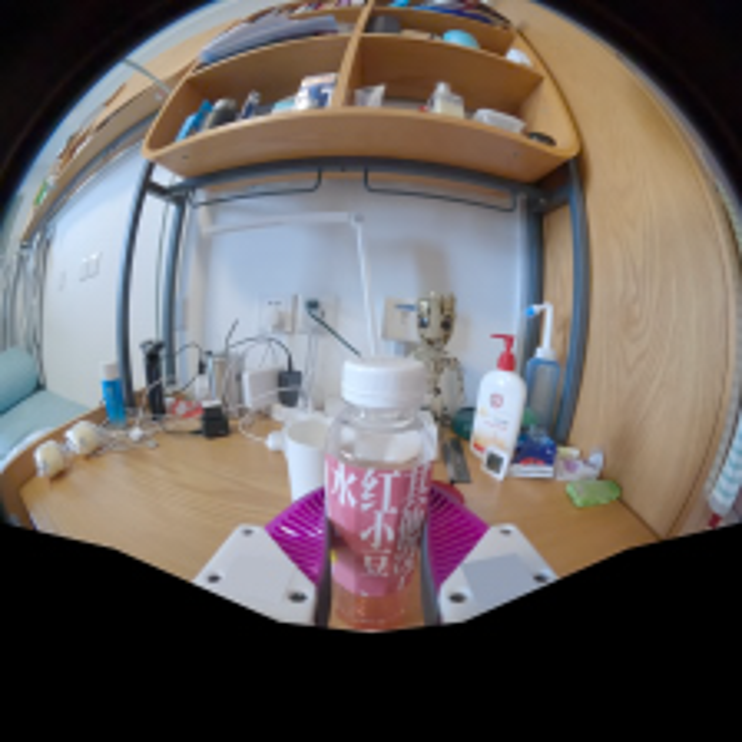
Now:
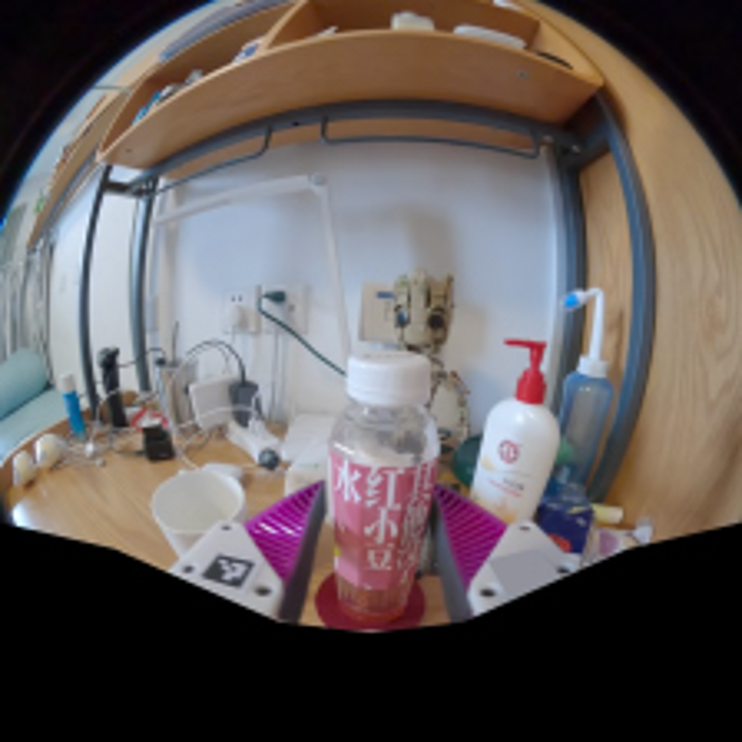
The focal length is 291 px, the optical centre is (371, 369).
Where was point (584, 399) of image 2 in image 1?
[542, 374]
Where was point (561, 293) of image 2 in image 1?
[523, 305]
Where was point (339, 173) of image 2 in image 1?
[363, 209]
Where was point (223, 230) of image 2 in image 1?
[261, 244]
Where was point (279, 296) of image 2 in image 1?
[313, 304]
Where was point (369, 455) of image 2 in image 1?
moved
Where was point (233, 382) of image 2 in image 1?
[281, 370]
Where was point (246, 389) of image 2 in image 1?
[293, 375]
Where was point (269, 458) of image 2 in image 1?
hidden
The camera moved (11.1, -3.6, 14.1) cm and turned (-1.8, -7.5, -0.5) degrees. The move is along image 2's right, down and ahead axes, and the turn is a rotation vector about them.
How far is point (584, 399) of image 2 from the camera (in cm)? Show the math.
Same point in image 1: (542, 374)
Lens distortion: too large to triangulate
Depth by eye ≈ 25.0 cm
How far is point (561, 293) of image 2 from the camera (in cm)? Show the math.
Same point in image 1: (523, 305)
Lens distortion: too large to triangulate
Depth by eye ≈ 37.6 cm
